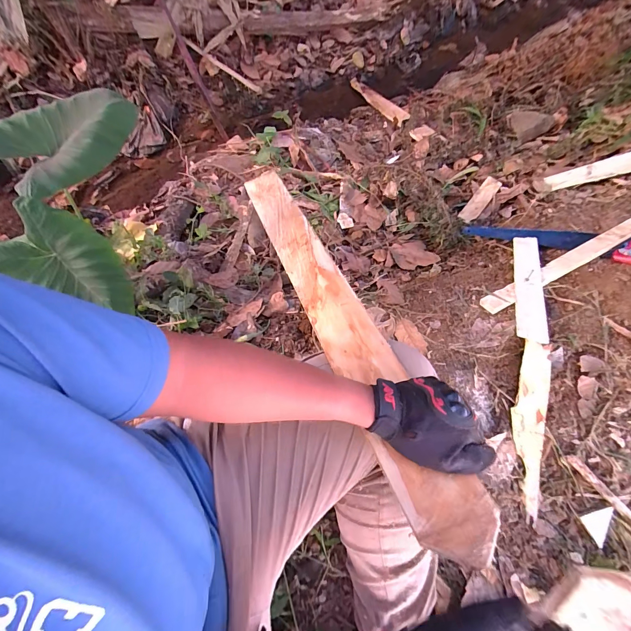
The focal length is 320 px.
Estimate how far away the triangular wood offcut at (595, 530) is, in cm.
57.0
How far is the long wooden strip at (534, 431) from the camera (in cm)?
61.3
